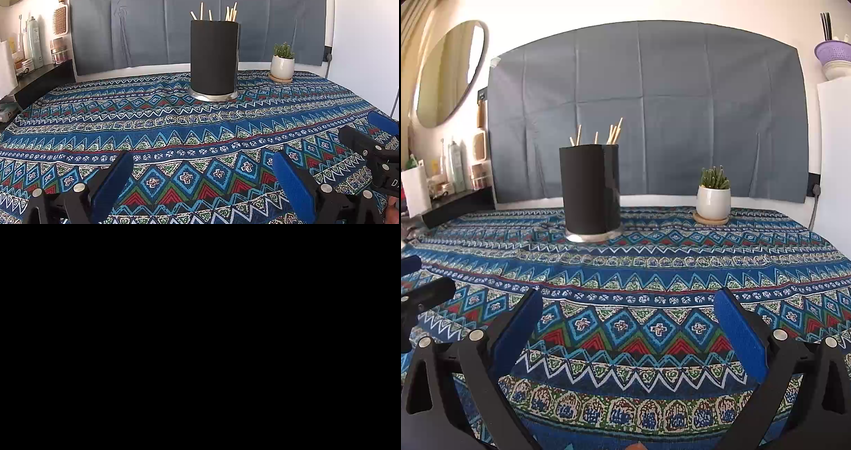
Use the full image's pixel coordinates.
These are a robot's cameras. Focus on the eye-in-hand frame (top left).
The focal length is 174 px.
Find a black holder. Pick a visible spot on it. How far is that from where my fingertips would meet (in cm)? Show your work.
Where the fingertips would meet: pixel (201, 148), depth ≈ 13.1 cm
Black holder: pixel (215, 60), depth ≈ 32.8 cm
Ahead = object depth − fingertip depth = 32.8 − 13.1 = 19.7 cm
Right of the fingertips ≈ 2.6 cm
Down from the fingertips ≈ -11.6 cm
Distance = √(ahead² + right² + down²) = √(19.7² + 2.6² + (-11.6)²) = 23.0 cm
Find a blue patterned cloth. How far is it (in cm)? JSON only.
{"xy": [175, 132], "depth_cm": 24.8}
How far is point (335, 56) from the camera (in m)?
0.707
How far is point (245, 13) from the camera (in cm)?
58.6
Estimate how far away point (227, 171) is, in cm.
18.5
